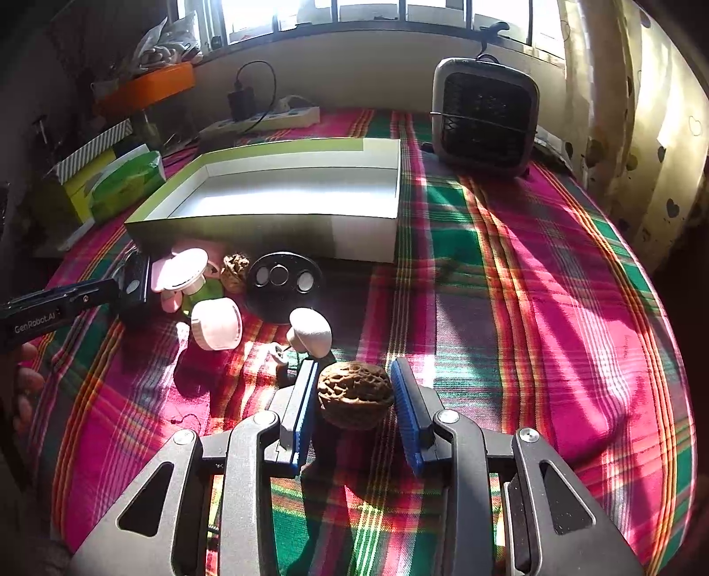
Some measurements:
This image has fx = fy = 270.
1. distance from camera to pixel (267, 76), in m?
approx. 0.449 m
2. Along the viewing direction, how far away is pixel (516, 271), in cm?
approx. 16.7 cm
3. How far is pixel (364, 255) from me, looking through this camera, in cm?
approx. 17.3 cm
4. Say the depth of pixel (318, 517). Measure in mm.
approx. 85 mm
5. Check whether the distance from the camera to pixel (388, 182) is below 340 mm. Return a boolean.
true
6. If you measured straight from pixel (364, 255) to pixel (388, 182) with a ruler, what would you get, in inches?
approx. 4.4 in
